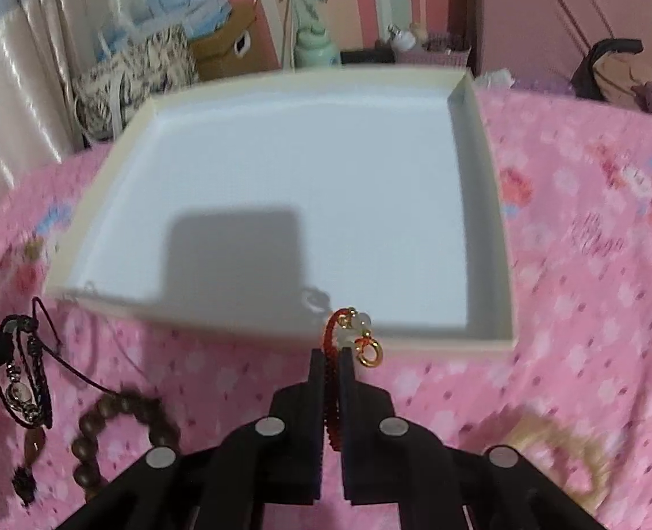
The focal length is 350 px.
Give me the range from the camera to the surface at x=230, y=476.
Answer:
Around 6 cm.
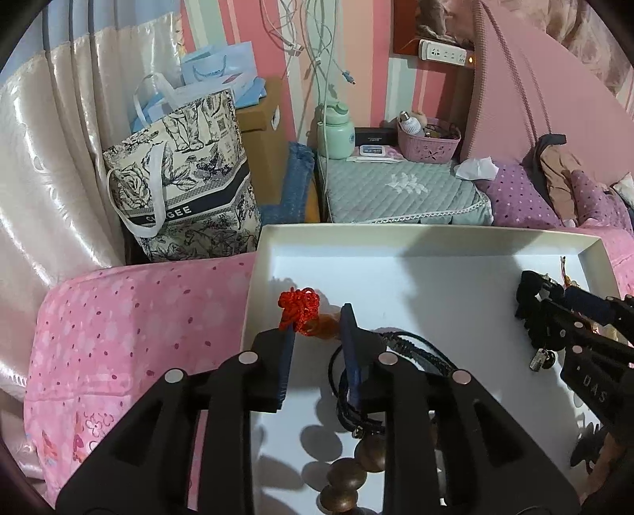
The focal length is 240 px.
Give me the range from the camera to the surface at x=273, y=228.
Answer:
Around 14 cm.
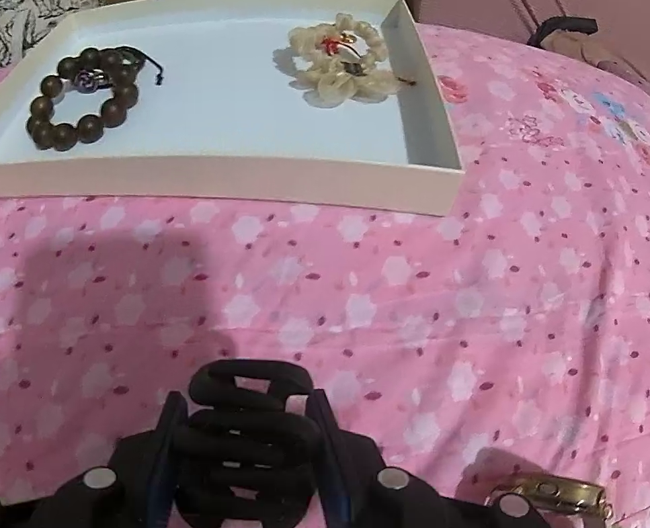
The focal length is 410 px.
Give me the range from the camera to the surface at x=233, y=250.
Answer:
Around 20 cm.
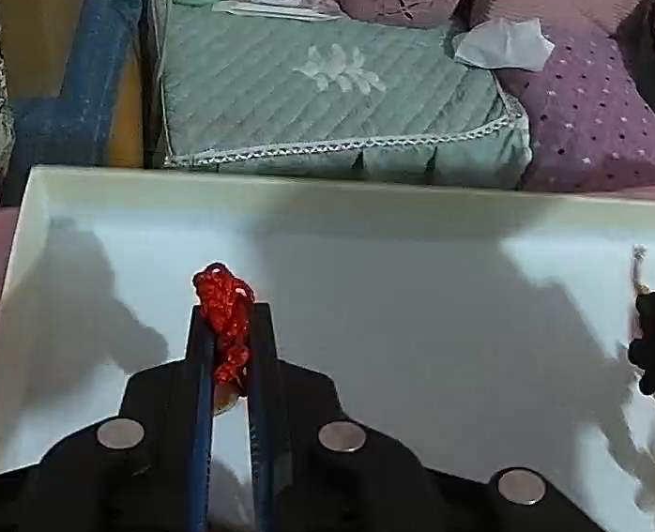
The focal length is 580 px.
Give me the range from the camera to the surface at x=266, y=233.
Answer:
Around 21 cm.
